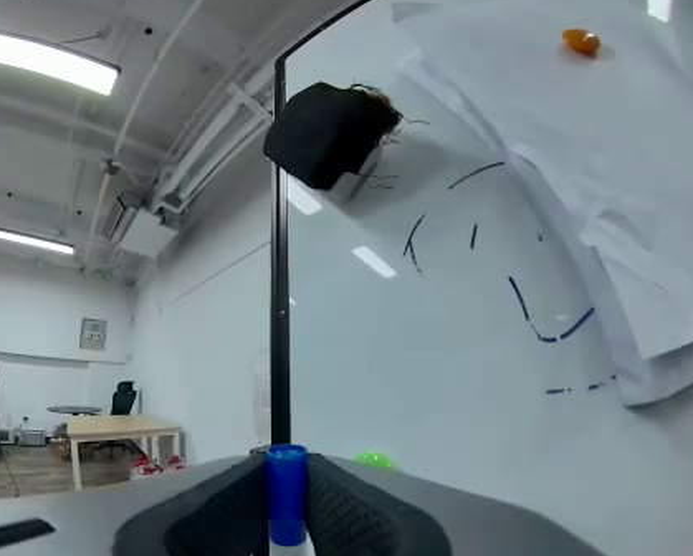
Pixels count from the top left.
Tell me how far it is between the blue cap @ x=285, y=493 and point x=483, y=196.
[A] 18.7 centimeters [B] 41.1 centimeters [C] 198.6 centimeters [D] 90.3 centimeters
A

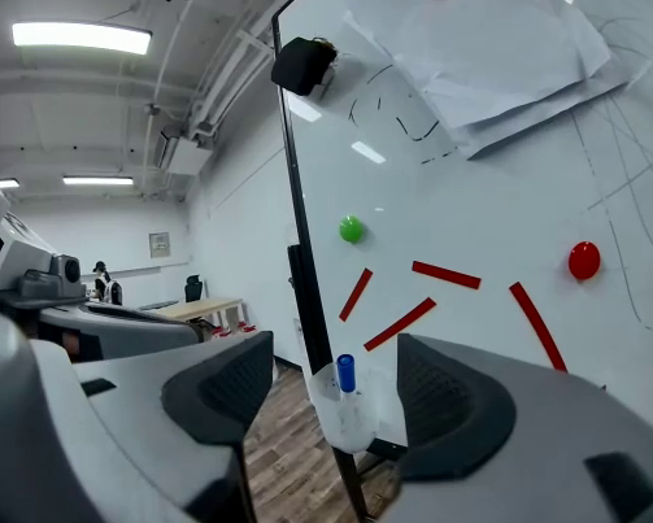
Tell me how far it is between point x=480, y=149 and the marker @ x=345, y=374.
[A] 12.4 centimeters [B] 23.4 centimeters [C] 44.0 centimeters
B

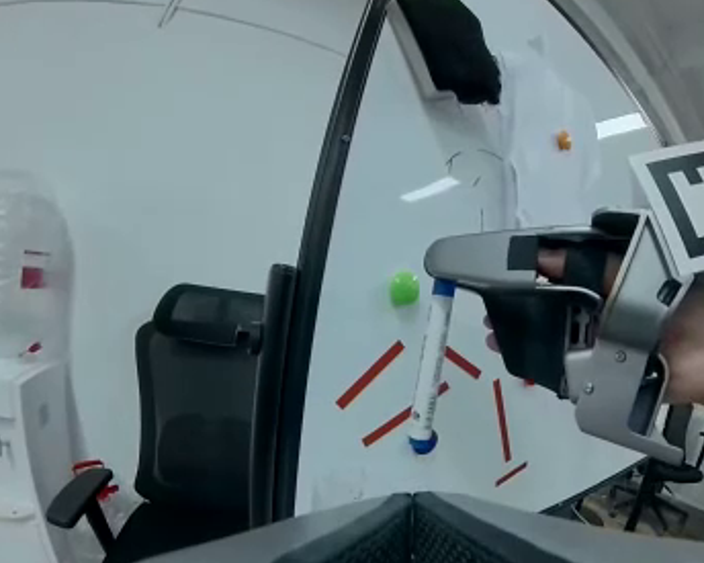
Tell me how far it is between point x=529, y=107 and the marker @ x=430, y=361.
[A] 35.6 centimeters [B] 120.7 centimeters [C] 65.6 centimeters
A

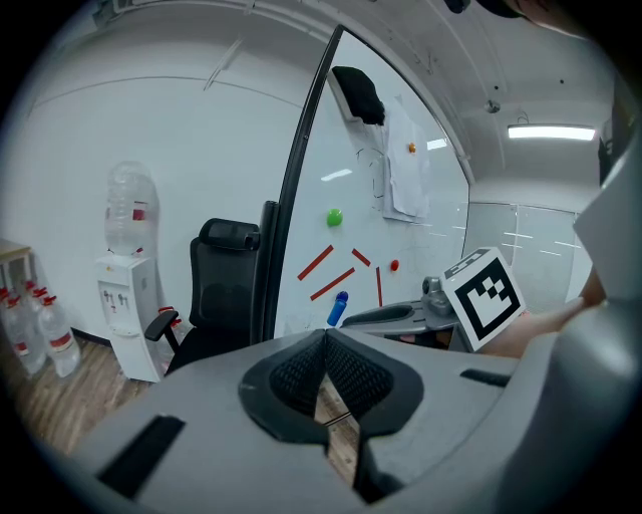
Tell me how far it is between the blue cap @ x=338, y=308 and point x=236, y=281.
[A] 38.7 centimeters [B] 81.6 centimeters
B

